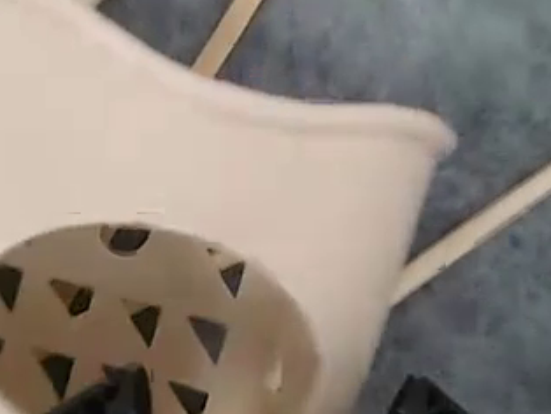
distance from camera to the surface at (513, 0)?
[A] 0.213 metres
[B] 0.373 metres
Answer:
[A] 0.213 metres
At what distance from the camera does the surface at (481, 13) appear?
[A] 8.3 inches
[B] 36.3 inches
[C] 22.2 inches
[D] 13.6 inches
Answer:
[A] 8.3 inches
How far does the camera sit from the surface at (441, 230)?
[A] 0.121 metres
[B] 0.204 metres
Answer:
[B] 0.204 metres
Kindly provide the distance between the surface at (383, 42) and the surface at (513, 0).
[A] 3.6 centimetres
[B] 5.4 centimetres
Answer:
[A] 3.6 centimetres
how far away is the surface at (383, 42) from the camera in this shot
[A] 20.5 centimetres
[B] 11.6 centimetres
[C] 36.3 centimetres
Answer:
[A] 20.5 centimetres
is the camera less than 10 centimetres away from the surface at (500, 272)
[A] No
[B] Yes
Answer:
[A] No
